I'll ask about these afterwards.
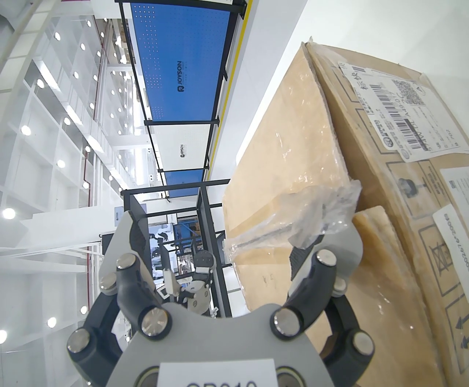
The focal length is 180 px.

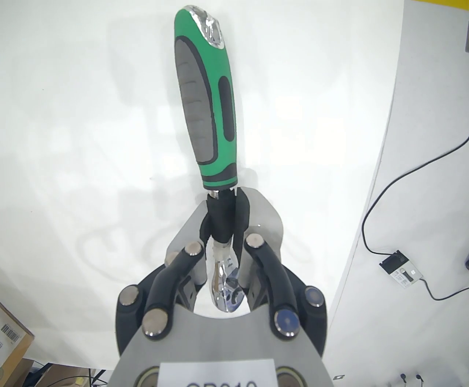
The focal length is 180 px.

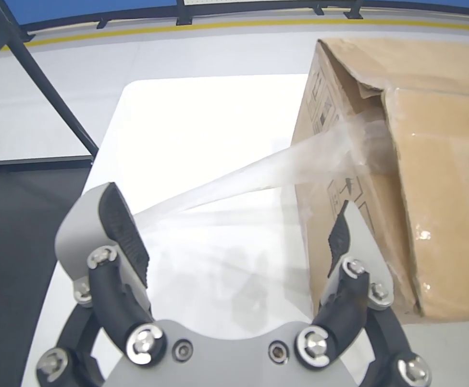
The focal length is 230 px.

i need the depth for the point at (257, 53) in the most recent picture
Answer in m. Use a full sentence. The distance from the camera to the point at (257, 53) in the most recent picture is 1.651m.
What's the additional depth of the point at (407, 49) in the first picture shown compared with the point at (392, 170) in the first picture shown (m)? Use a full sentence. From the camera, the point at (407, 49) in the first picture shown is more distant than the point at (392, 170) in the first picture shown by 0.076m.
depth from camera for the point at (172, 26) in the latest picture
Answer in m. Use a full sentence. In camera coordinates, the point at (172, 26) in the latest picture has a depth of 1.866m.
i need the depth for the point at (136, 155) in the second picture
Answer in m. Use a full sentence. The estimated depth of the point at (136, 155) in the second picture from the camera is 0.116m.
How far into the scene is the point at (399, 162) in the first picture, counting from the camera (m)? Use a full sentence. The point at (399, 162) in the first picture has a depth from the camera of 0.097m.
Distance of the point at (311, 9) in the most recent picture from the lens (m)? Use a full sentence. The point at (311, 9) in the most recent picture sits 1.951m from the camera.
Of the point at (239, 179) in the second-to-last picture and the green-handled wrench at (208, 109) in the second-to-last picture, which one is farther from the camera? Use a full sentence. Looking at the green-handled wrench at (208, 109) in the second-to-last picture and the point at (239, 179) in the second-to-last picture, the one further back is the point at (239, 179) in the second-to-last picture.
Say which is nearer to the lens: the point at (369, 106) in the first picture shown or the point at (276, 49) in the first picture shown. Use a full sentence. Checking the point at (369, 106) in the first picture shown against the point at (276, 49) in the first picture shown, the one with less depth is the point at (369, 106) in the first picture shown.
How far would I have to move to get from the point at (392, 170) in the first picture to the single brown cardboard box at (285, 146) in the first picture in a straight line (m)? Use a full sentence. The 3D distance between the point at (392, 170) in the first picture and the single brown cardboard box at (285, 146) in the first picture comes to 0.079m.
